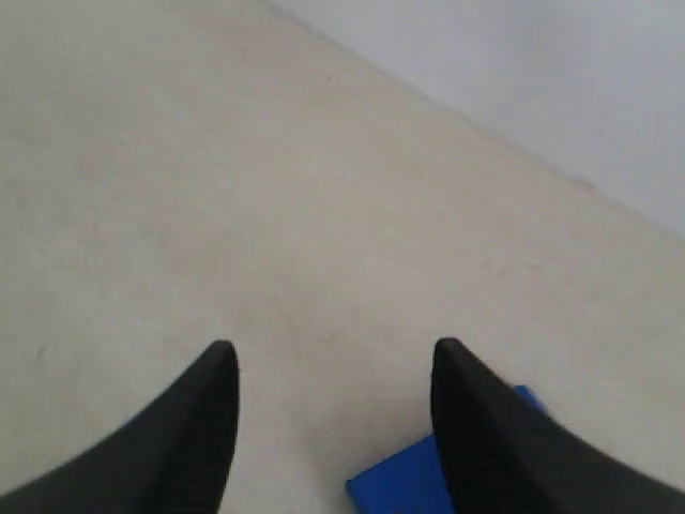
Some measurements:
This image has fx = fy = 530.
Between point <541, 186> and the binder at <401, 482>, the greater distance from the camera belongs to point <541, 186>.
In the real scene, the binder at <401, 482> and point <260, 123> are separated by 38.7 cm, point to point.
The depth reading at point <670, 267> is 47.5 cm.
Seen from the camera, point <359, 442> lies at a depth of 37.3 cm.
